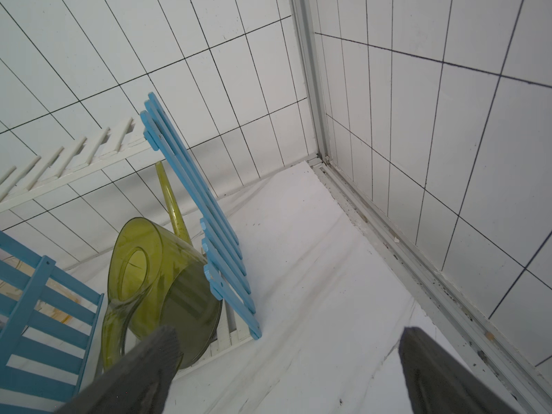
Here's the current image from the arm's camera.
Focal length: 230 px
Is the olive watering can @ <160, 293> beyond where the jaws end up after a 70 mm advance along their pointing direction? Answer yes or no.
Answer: yes
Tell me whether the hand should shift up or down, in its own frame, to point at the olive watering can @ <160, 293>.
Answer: Go down.
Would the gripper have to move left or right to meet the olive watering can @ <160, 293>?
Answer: Left for the olive watering can @ <160, 293>.
